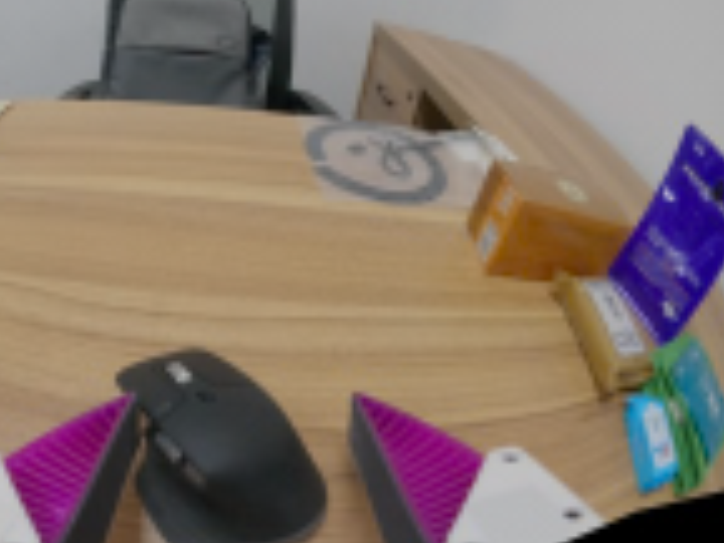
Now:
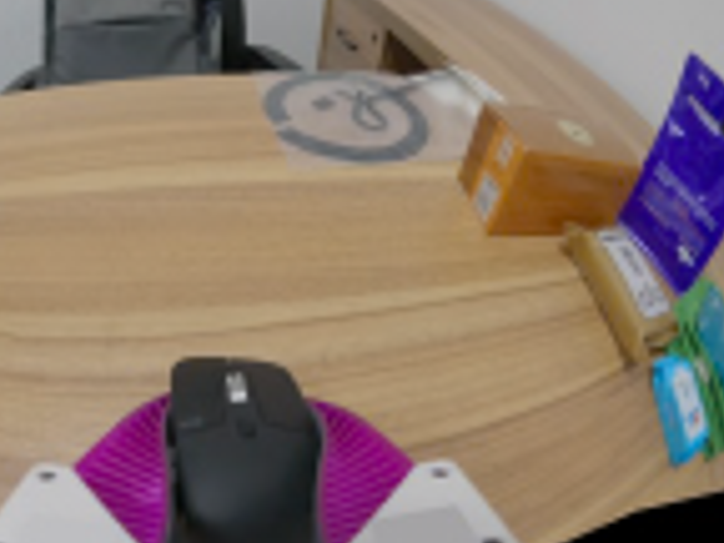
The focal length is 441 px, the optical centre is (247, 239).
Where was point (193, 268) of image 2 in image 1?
[233, 267]
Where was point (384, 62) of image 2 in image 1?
[416, 119]
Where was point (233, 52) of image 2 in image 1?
[278, 94]
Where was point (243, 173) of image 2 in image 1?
[282, 197]
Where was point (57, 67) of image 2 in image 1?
[114, 84]
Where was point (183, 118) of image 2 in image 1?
[233, 145]
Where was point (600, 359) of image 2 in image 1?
[576, 388]
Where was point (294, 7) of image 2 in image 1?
[338, 58]
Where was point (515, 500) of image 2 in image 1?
hidden
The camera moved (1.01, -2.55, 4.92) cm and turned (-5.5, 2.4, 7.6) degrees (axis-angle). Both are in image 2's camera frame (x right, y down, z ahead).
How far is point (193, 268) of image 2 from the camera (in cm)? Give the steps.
Match in image 1: (233, 267)
Lens distortion: small
Corrected for the turn = (233, 267) rotated by (5.5, -2.4, -7.6) degrees = (216, 228)
Shift in y = 228 - 268 = -40 px
Pixels from centre = 228 - 239 = -11 px
Depth = (focal length · move down - pixels from centre · move ahead) / shift = (441 · (-2.55) - (-11) · 4.92) / (-40) = (-1124.55 - (-54.12)) / (-40) = -1070.43 / (-40) = 26.8 cm
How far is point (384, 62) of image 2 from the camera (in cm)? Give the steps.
Match in image 1: (416, 119)
Lens distortion: too large to triangulate
Depth by eye ≈ 79.9 cm
